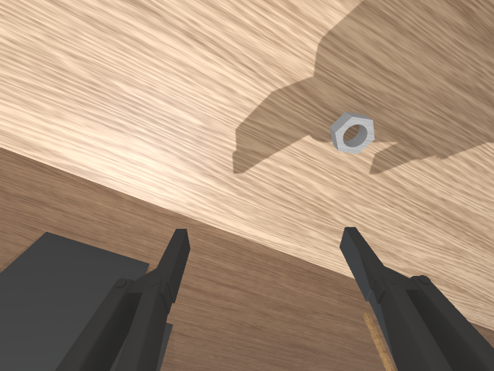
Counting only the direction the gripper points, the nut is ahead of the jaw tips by 5.3 cm.
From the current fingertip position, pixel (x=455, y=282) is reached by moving 23.5 cm right, 12.9 cm down and 6.1 cm forward.
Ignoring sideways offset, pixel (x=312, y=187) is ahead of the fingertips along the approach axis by 6.1 cm.
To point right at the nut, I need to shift 7.2 cm right and 4.9 cm up.
